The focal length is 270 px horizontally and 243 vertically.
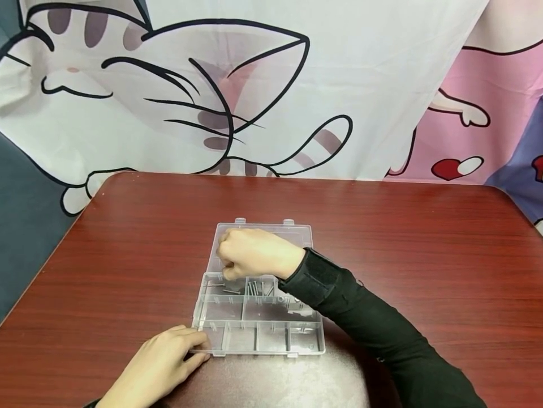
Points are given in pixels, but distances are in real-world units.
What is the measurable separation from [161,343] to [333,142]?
0.51 metres

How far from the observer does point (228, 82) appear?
19.52 inches

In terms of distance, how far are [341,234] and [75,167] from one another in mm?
567

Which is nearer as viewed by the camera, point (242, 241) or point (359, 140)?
point (242, 241)

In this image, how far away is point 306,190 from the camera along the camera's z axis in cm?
68.6

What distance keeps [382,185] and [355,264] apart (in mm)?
298

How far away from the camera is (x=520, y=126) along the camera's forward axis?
52.5cm

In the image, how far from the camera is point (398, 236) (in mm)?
570

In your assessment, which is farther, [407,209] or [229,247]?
[407,209]

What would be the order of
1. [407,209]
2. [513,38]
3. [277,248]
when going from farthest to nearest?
[407,209] > [513,38] > [277,248]

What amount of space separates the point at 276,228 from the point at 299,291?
0.852 feet

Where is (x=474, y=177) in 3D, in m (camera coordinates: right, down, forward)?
(0.516, -0.074, 0.668)

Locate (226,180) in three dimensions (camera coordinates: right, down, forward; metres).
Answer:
(-0.114, -0.068, 0.697)

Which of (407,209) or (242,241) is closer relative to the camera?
(242,241)

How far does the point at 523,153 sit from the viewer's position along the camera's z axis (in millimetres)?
563

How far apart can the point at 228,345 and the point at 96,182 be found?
0.51 m

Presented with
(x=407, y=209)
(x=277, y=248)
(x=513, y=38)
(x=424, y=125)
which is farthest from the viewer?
(x=407, y=209)

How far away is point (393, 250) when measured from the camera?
540 mm

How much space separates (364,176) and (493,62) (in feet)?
1.09

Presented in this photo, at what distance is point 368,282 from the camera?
48.5 centimetres

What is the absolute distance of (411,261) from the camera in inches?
20.48

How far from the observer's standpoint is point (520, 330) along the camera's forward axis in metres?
0.43

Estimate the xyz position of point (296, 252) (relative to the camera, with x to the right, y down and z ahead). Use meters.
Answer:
(0.032, 0.067, 0.336)
